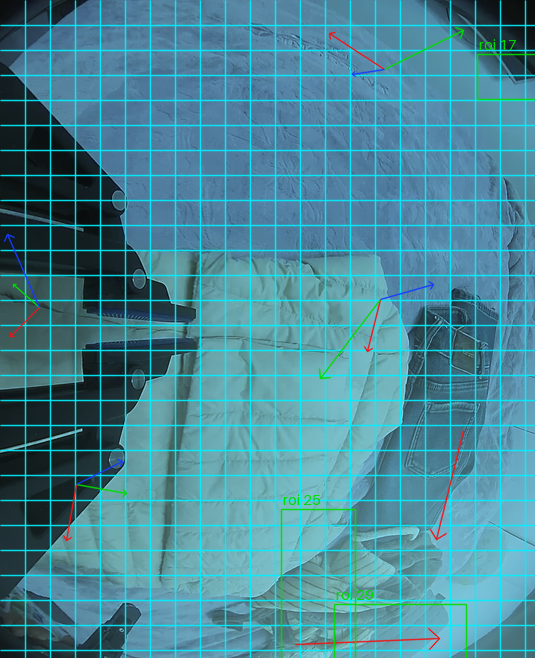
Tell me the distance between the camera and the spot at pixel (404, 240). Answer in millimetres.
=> 260 mm
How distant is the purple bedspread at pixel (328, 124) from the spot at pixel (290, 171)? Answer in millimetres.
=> 96 mm
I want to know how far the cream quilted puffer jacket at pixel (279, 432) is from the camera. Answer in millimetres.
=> 184 mm
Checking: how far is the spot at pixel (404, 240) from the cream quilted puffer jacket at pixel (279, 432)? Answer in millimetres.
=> 263 mm
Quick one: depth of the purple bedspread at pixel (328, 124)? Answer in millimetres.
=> 205 mm
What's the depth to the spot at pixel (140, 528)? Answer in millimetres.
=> 176 mm
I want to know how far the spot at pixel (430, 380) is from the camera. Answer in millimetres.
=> 262 mm
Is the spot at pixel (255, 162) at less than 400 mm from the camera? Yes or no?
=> Yes
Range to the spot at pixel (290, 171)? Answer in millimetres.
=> 203 mm
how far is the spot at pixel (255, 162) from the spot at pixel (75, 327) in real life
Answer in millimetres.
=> 200 mm
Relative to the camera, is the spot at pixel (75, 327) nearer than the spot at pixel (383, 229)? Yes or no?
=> Yes
